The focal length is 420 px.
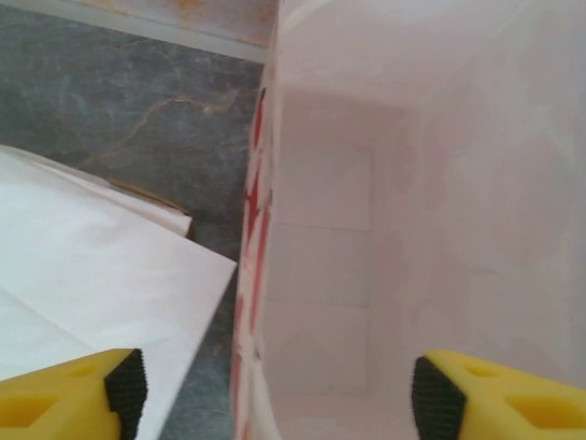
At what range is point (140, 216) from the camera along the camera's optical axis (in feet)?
0.90

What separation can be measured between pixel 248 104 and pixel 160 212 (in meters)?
0.14

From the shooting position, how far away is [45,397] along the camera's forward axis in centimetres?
6.8

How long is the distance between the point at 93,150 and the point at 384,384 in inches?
11.64

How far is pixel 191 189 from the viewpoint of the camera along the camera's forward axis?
1.128 feet

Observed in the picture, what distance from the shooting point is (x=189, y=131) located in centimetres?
35.1

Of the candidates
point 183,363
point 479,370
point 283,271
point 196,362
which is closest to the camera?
point 479,370

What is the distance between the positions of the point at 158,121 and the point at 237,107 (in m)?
0.07

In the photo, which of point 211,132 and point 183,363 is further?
point 211,132

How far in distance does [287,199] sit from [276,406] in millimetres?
163

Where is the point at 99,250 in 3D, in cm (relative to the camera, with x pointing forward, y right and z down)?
(26.5, -12.4, 1.9)

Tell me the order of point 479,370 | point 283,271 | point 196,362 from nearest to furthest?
1. point 479,370
2. point 196,362
3. point 283,271

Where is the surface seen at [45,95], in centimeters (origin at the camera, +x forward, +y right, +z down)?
(33.3, -20.2, -10.2)

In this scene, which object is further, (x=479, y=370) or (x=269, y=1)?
(x=269, y=1)

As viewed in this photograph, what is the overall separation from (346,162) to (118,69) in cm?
21.1

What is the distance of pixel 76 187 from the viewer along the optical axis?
270 millimetres

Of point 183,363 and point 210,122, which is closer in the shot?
point 183,363

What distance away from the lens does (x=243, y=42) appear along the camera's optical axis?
376 millimetres

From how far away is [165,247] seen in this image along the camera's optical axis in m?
0.27

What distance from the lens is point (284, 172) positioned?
1.187ft

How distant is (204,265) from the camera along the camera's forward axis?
0.27 metres

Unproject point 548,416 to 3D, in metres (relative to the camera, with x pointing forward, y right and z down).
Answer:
(0.073, 0.043, 0.033)

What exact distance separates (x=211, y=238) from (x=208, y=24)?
7.47 inches
